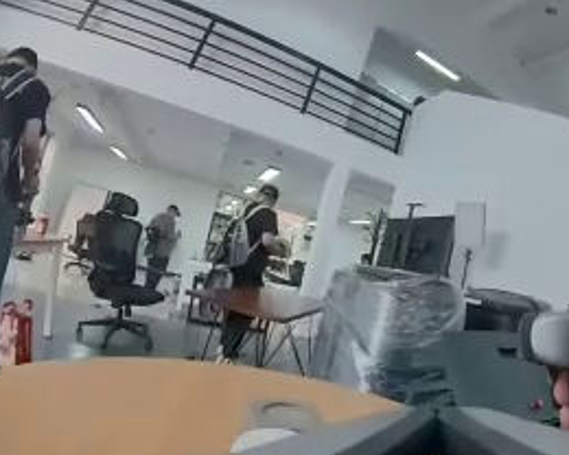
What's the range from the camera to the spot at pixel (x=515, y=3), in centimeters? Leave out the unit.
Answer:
535.7
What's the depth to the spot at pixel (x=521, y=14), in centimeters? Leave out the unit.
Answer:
552.8
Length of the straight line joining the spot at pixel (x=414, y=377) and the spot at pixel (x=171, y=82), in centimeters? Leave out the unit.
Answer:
554.7
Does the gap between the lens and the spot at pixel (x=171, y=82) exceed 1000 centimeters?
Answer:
no
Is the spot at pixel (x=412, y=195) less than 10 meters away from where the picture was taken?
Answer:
yes
